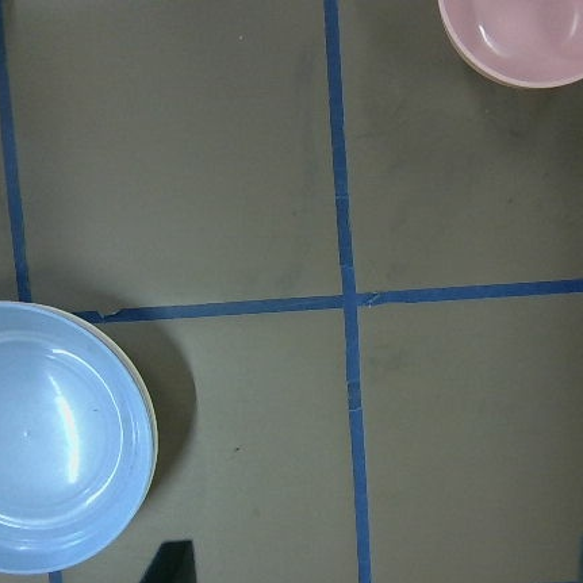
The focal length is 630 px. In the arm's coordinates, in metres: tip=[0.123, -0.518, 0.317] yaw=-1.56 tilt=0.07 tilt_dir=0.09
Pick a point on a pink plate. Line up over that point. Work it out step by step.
Pink plate: pixel (528, 43)
Where the gripper would land: (356, 381)
Offset right in the image ~ 0.130 m
Offset up in the image ~ 0.244 m
Image right, in the arm's axes = (cos(yaw), sin(yaw)) = (cos(-1.56), sin(-1.56)) = (0.011, -1.000)
Image up, in the arm's axes = (-sin(yaw), cos(yaw)) = (1.000, 0.011)
Move = offset right * image right + offset up * image up = 0.130 * (0.011, -1.000) + 0.244 * (1.000, 0.011) = (0.245, -0.127) m
Target = tip + move = (0.123, -0.518) + (0.245, -0.127) = (0.368, -0.645) m
Distance to move = sqrt(0.245**2 + (-0.127)**2) = 0.276 m
Lined up before the move (within 0.02 m)? 0.276 >= 0.02, so no
